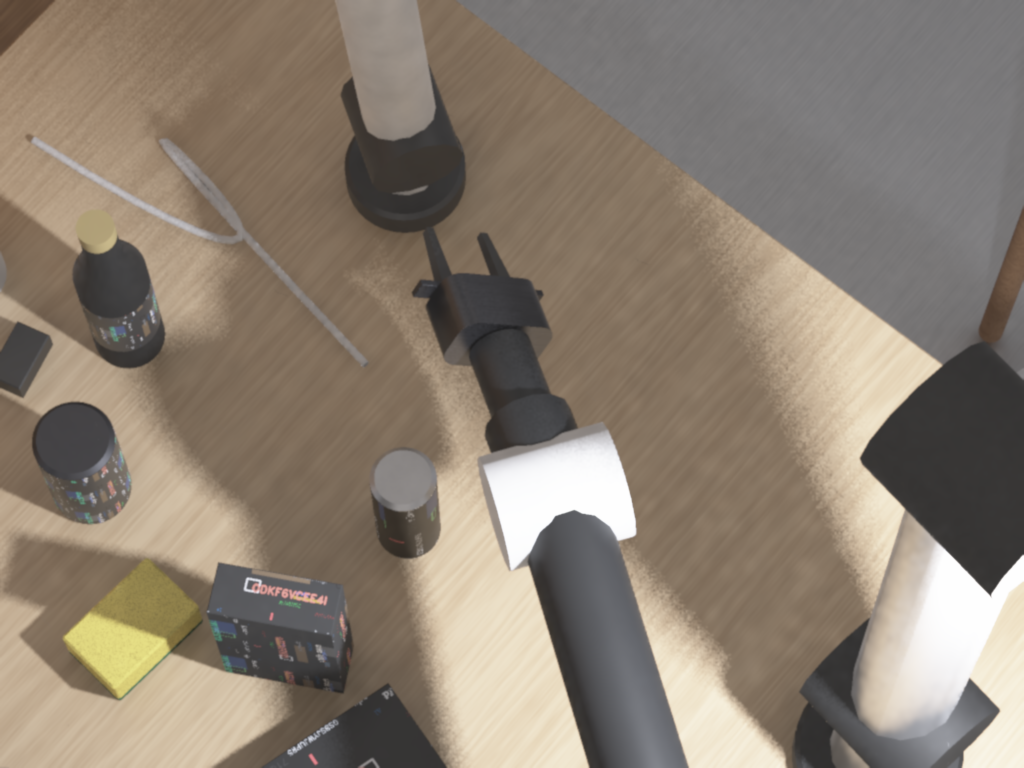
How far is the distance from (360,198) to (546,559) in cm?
51.0

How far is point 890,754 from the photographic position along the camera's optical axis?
7.688 feet

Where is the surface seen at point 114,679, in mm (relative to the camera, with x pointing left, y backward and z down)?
(316, -2537, 235)

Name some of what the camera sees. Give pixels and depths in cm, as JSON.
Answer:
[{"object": "bottle", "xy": [116, 294], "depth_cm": 253.2}]

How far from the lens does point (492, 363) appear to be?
2.387m

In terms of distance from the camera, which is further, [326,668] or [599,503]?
[326,668]

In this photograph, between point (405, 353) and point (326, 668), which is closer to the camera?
point (326, 668)

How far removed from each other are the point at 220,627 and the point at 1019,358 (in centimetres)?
144.1

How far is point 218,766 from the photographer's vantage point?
255.3cm

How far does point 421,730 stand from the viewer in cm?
250.1

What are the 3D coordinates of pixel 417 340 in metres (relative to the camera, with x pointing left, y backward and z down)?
(0.079, -2.680, -0.037)

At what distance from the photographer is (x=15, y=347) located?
2654 mm

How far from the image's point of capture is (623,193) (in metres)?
2.726

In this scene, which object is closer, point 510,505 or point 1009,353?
point 510,505

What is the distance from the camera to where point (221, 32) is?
2.781 meters

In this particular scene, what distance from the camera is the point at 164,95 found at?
9.055 ft

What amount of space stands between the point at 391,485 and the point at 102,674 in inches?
11.04

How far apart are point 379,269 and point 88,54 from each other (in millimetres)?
326
